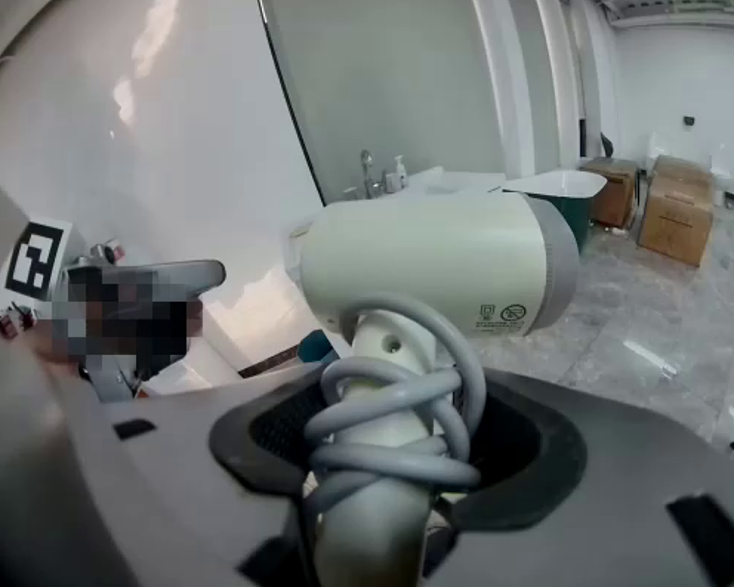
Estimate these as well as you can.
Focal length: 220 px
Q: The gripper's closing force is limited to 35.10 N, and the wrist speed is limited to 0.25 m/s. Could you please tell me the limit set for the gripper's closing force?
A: The gripper's closing force is limited to 35.10 N.
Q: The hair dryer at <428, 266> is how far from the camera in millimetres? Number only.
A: 76
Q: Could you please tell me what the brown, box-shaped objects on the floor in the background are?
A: They appear to be cardboard boxes.
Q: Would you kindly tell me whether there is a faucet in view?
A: Yes, there is a metal faucet in the background.
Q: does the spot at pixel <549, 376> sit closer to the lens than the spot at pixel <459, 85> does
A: Yes
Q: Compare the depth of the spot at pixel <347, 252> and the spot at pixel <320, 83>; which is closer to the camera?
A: spot at pixel <347, 252>
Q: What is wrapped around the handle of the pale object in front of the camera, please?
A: A grey cord
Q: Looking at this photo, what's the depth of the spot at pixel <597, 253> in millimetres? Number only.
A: 1216
